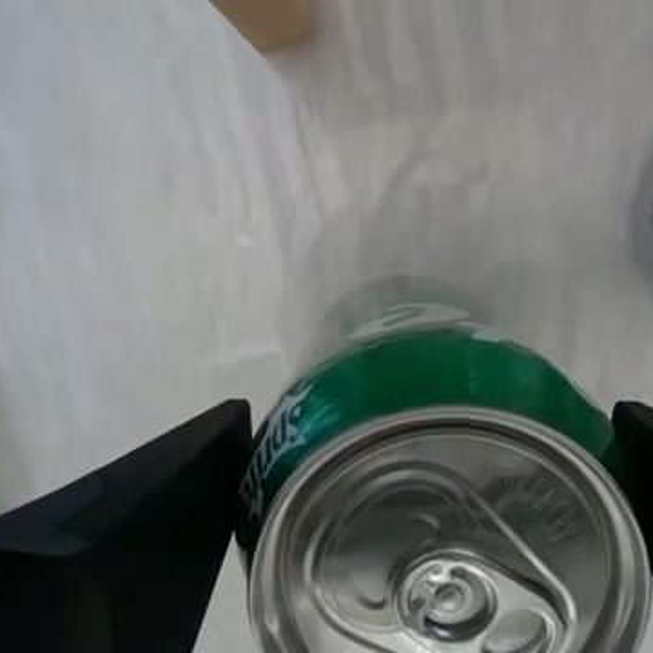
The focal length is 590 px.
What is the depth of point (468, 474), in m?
0.082
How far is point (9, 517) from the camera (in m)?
0.065
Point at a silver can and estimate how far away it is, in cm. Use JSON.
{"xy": [452, 543], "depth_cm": 8.2}
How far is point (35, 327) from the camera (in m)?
0.211
